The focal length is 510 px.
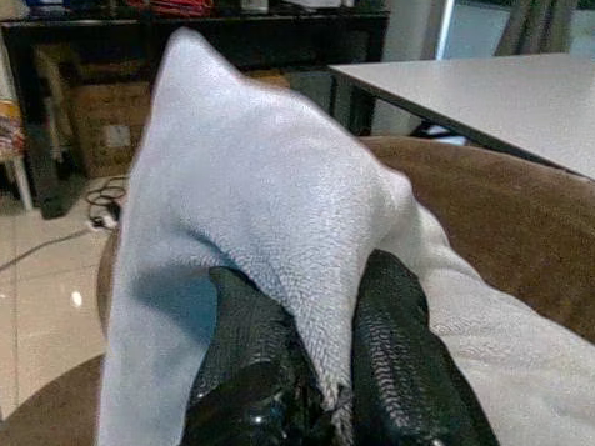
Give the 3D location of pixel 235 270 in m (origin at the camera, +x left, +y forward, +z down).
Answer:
(0.010, 0.086, 0.008)

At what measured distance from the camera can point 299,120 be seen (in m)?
0.103

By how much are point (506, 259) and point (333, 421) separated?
491mm

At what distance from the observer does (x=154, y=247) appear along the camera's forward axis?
0.381 ft

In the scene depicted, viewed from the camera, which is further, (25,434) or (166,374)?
(25,434)

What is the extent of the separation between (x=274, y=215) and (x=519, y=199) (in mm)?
508

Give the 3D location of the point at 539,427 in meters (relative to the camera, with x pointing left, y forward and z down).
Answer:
(-0.045, 0.097, 0.038)

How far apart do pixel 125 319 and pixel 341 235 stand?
7.6 centimetres

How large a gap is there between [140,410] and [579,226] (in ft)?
1.557

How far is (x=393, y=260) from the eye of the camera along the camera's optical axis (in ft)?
0.263

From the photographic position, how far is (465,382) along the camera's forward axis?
0.062 meters

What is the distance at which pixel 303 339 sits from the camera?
65mm

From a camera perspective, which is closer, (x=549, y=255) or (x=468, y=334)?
(x=468, y=334)

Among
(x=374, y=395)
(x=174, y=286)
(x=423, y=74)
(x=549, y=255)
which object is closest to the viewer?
(x=374, y=395)

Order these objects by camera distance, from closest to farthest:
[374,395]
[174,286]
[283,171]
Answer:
[374,395] < [283,171] < [174,286]

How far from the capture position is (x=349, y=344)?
0.066 meters

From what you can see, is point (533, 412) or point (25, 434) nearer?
point (533, 412)

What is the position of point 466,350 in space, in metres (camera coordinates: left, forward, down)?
(-0.038, 0.114, 0.028)

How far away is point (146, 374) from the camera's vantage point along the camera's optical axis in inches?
4.81

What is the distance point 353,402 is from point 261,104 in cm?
7.4

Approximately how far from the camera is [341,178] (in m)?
0.081

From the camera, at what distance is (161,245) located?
0.114 metres
